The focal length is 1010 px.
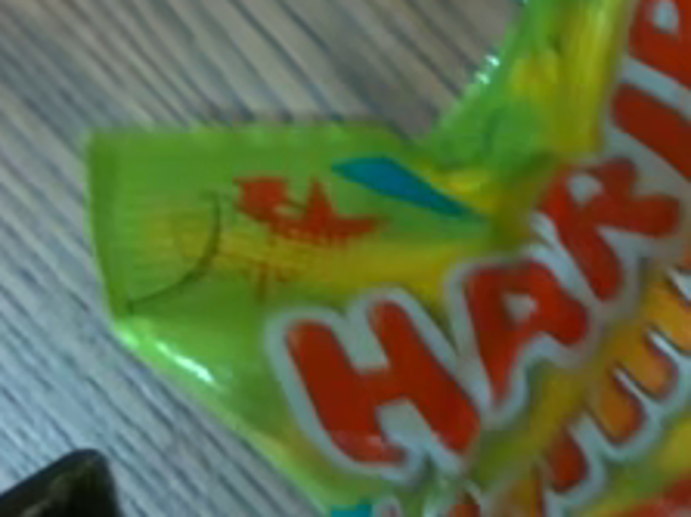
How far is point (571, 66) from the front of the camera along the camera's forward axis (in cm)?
13.7

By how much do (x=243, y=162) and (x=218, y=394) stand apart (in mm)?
31

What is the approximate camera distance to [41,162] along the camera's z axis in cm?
16.7

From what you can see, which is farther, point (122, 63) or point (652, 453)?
point (122, 63)

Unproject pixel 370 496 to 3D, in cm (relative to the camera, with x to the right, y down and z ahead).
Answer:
(0.4, 2.8, 12.3)

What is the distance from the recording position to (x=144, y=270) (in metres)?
0.12

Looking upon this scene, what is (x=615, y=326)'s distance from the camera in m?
0.12

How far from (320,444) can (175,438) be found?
57 mm

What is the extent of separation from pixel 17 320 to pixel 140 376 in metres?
0.02

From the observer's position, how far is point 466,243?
0.14 meters

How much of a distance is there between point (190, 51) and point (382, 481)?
76mm

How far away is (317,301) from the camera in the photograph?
0.416 feet

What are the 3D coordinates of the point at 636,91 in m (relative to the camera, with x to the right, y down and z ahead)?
(0.037, -0.021, 0.121)

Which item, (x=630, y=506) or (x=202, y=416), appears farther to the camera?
(x=202, y=416)

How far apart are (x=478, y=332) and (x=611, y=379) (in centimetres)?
2.1

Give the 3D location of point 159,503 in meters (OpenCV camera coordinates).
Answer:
(-0.029, 0.039, 0.175)

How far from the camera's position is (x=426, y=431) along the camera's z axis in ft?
0.40

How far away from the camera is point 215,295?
0.13 metres

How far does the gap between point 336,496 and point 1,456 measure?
75 mm

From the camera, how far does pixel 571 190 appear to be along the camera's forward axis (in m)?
0.13
